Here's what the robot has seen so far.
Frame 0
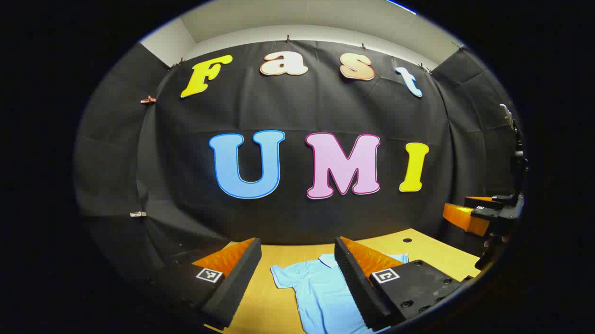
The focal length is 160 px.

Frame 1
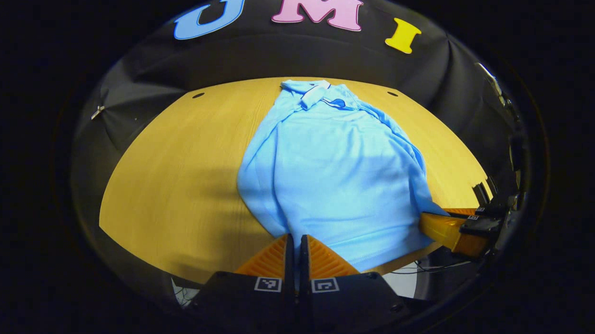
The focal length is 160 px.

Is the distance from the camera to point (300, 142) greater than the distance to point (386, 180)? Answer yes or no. Yes
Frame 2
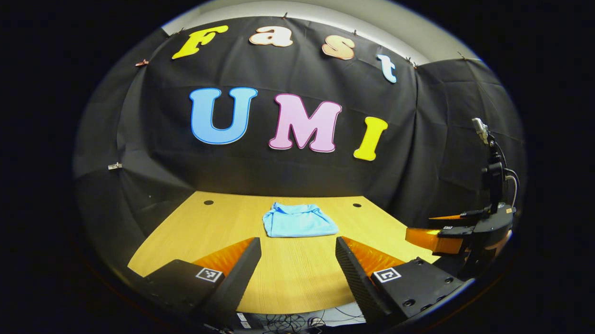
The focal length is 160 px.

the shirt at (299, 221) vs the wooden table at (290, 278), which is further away The shirt
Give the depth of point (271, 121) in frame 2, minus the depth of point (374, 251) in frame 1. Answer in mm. 564mm
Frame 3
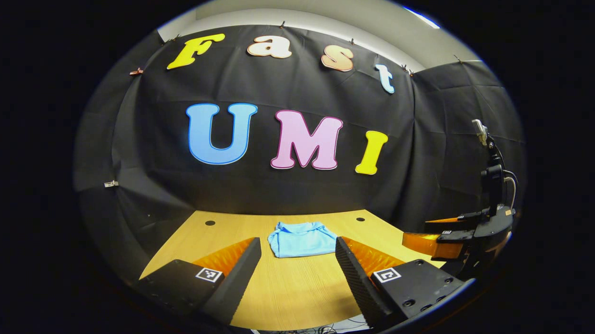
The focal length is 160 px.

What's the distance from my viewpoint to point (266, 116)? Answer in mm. 652mm
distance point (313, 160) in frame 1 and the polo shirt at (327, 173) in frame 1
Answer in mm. 30mm
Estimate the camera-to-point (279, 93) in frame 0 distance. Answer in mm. 625mm
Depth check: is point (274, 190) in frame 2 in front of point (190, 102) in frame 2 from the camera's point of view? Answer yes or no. No
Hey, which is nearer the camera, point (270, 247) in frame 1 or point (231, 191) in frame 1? Point (270, 247) in frame 1
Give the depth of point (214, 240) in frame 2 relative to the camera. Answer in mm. 400mm
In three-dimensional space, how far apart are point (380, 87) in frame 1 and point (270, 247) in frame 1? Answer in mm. 788mm
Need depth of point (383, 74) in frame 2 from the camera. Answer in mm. 714mm
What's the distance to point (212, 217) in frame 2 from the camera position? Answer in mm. 535mm
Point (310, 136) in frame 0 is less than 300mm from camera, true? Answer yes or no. No
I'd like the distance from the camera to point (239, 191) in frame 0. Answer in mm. 620mm
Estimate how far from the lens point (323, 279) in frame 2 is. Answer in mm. 296mm
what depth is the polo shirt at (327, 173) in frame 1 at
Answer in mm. 190mm
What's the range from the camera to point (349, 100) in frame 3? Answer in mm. 746mm
